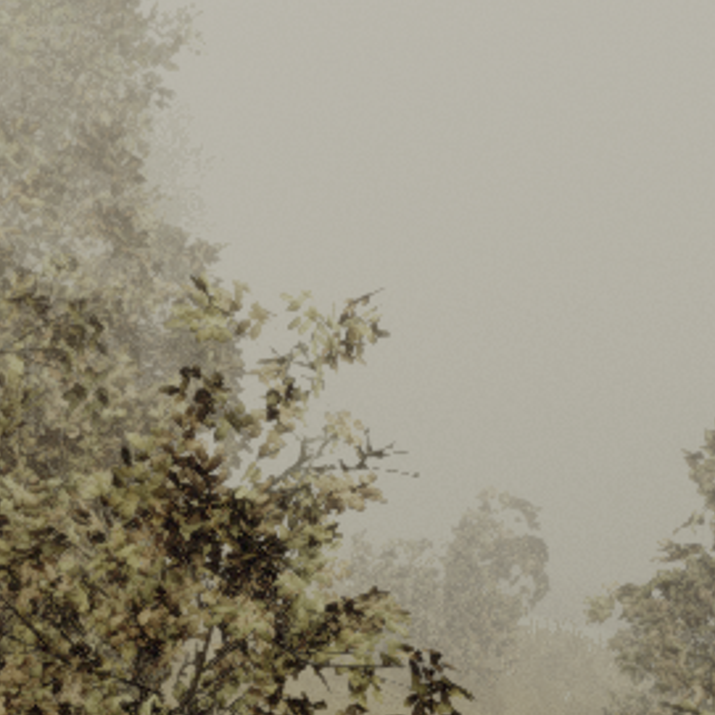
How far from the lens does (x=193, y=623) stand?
2955mm

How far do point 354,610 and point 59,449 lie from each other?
284 cm

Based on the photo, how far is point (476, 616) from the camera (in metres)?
17.3

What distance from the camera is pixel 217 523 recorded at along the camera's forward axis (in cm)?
332

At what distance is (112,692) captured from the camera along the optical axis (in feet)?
11.2

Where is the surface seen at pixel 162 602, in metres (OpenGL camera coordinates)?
(-0.83, -1.06, -3.42)

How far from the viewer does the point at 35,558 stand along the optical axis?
352 cm

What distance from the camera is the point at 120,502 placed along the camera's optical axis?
10.5 feet

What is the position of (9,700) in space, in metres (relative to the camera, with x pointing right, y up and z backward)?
(-1.58, -1.55, -3.41)

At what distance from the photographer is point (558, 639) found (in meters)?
23.6

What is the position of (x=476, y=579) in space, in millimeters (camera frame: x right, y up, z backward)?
(2485, -4905, -18415)

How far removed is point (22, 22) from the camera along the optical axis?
339 inches

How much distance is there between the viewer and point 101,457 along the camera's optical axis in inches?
250
